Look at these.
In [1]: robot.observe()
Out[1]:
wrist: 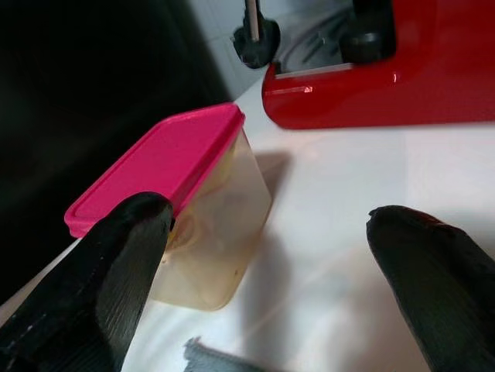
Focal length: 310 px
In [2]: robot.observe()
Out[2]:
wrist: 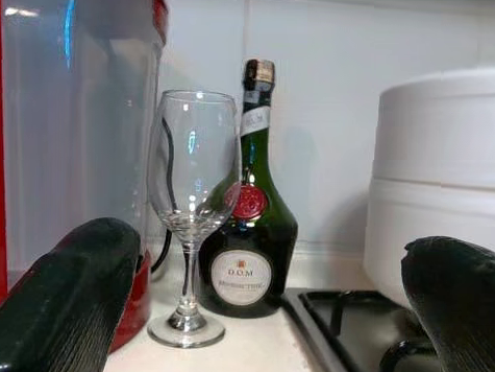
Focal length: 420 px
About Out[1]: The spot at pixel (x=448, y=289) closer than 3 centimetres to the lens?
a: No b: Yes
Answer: a
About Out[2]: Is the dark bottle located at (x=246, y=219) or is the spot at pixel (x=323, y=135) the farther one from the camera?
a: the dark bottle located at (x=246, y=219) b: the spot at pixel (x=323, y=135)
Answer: b
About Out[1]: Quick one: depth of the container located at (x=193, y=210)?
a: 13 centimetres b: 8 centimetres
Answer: a
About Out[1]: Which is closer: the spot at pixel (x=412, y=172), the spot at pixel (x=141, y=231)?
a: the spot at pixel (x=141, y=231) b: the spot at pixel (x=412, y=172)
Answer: a
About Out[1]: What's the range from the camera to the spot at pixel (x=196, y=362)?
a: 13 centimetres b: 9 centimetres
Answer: a
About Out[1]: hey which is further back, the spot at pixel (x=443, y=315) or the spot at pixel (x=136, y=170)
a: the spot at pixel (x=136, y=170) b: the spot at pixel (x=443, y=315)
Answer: a
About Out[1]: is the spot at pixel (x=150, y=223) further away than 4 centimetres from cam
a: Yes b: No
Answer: a
